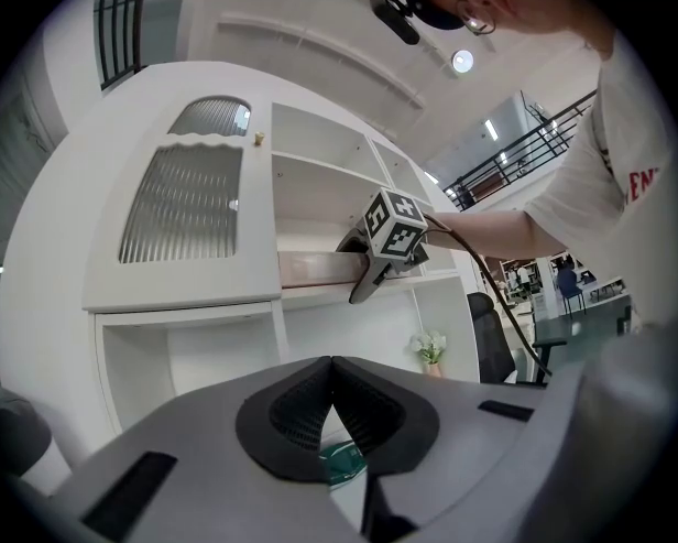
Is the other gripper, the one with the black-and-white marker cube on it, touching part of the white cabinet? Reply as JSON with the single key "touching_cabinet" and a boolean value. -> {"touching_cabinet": true}
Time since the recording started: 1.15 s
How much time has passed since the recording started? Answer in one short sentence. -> 1.15 s have passed since the recording started.
nearer the camera? the spot at (302,166) or the spot at (242,274) -> The spot at (242,274).
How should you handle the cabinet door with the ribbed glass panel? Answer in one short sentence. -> Pull it gently by its small knob and avoid pressing on the glass.
What's nearer the camera in this picture, the spot at (302,254) or the spot at (487,305)? -> The spot at (302,254).
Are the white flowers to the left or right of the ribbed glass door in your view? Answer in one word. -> Right
What distance separates the spot at (312,269) from the camera? -> ~260 millimetres.
how far apart the spot at (302,254) and the spot at (312,269) -> ~28 millimetres.
